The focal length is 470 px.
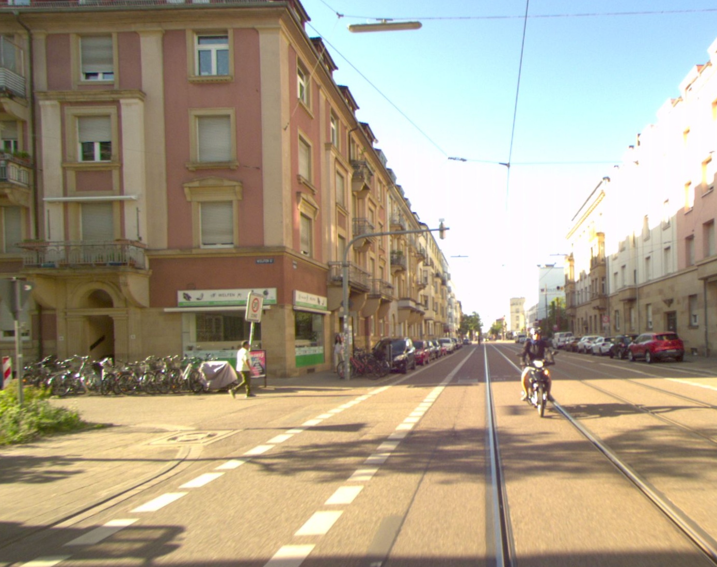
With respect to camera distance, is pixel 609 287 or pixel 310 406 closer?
pixel 310 406

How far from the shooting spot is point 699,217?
71.7 ft

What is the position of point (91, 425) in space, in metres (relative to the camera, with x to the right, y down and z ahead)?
(-5.82, 3.33, 12.45)

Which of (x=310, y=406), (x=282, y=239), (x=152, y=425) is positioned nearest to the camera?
(x=152, y=425)

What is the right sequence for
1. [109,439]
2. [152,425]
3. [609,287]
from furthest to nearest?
1. [609,287]
2. [152,425]
3. [109,439]

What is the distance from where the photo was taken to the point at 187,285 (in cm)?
2051

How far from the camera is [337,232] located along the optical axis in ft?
83.2

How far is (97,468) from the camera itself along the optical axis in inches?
295

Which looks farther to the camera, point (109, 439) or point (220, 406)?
point (220, 406)

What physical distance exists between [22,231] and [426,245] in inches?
1797

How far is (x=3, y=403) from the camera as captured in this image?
10835mm

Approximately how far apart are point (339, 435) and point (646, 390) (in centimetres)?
861

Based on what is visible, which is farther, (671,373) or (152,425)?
(671,373)

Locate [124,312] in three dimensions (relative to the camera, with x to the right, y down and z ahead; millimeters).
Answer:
(-8380, 1261, 20751)

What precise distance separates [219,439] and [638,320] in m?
34.3

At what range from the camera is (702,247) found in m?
21.4

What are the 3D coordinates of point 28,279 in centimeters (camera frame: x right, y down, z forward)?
(-1135, 8, 2091)

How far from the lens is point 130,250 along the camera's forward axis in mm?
20919

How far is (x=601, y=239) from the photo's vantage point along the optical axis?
4325 cm

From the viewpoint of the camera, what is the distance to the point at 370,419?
9796 millimetres

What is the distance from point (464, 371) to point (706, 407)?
1319cm

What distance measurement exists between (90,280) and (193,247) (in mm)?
3972

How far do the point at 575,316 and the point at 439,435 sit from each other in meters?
58.5
